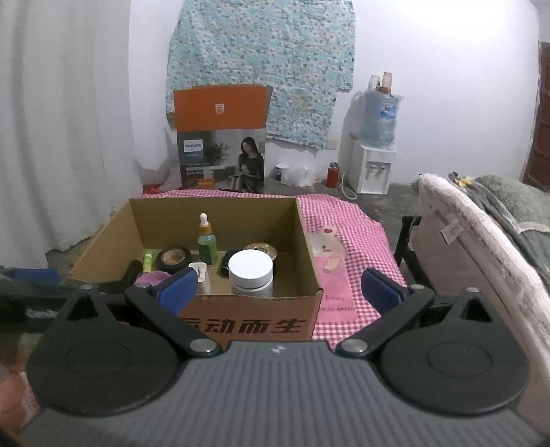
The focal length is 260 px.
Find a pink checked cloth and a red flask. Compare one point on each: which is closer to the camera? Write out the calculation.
Pink checked cloth: pixel (347, 220), depth ~ 58.3 cm
Red flask: pixel (331, 175), depth ~ 187.8 cm
Comparison: 58.3 < 187.8
Closer to the camera: pink checked cloth
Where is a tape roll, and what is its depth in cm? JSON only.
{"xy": [173, 258], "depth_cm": 43.9}
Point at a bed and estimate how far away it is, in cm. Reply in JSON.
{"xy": [481, 227], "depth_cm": 46.6}
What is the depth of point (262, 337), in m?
0.28
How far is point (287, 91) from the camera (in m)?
1.72
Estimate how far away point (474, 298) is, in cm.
6.8
